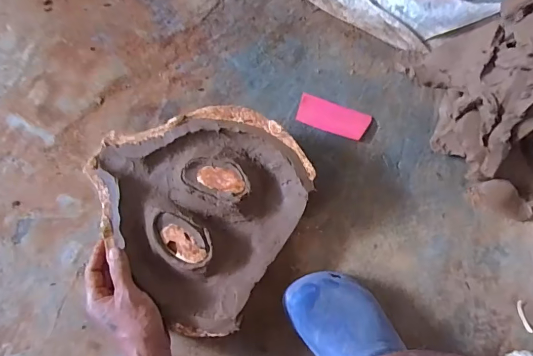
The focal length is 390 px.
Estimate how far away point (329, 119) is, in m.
0.580
